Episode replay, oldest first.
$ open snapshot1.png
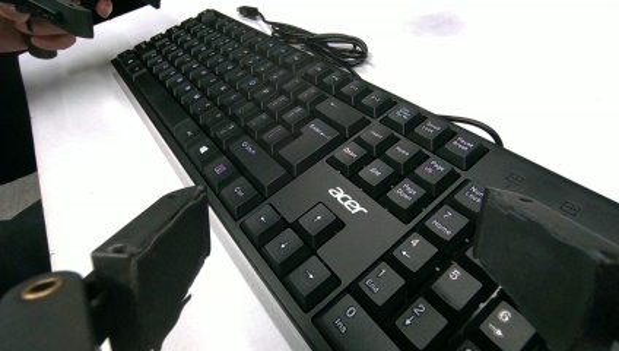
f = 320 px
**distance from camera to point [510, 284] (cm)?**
7.8cm

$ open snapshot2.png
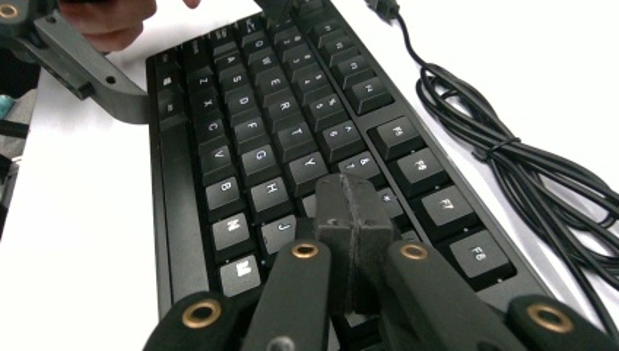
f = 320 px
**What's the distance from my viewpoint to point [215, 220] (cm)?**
13.2cm

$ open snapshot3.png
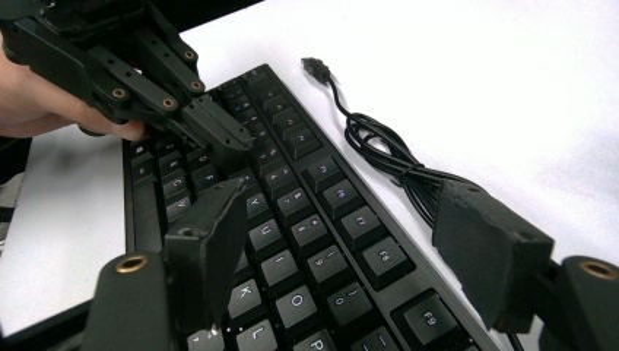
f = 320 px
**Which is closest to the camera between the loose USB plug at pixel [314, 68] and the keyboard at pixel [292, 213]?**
the keyboard

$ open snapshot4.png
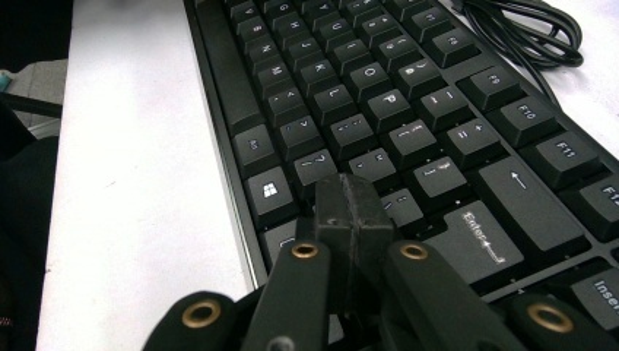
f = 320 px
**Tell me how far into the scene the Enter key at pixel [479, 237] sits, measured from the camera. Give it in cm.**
9.7cm

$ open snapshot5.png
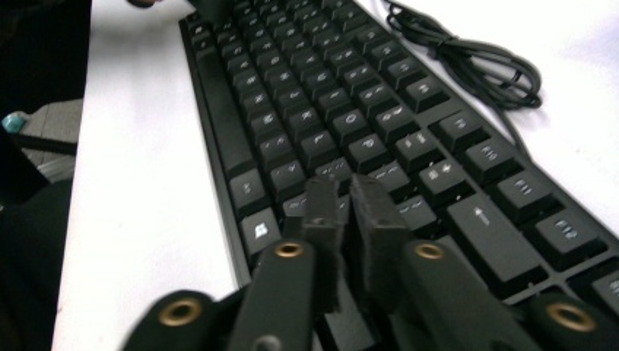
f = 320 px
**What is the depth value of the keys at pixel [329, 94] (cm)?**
16.9cm

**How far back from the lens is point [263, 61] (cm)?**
20.5cm

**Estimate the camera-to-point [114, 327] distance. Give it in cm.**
14.1cm

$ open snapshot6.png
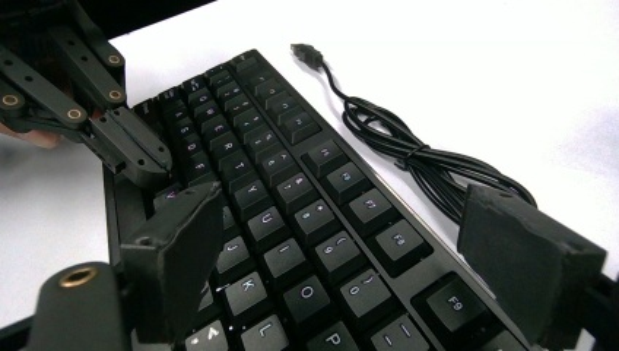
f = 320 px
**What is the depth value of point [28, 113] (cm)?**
14.4cm

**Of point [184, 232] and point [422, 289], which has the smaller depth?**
point [184, 232]

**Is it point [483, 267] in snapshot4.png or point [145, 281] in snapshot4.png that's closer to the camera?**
point [483, 267] in snapshot4.png

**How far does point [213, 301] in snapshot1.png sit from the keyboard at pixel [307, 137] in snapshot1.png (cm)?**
9.8cm

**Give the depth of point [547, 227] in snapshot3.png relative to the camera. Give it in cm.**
14.3cm

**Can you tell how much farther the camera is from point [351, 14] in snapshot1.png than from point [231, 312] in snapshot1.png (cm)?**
18.4cm

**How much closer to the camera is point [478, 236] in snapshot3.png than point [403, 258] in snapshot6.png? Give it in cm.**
3.8cm

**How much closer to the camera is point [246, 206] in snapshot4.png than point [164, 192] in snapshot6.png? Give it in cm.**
4.1cm

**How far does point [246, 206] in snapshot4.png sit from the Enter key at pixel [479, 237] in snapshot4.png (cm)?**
8.1cm

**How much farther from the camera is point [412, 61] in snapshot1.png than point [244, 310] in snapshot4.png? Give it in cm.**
18.8cm

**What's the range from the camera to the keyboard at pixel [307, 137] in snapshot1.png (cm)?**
18.2cm

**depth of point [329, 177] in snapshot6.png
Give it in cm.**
14.5cm

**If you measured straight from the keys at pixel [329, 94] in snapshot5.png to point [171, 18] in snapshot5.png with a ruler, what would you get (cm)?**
22.8cm

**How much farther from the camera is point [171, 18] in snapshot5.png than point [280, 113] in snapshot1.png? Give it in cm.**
10.1cm

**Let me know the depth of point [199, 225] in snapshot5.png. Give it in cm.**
16.2cm

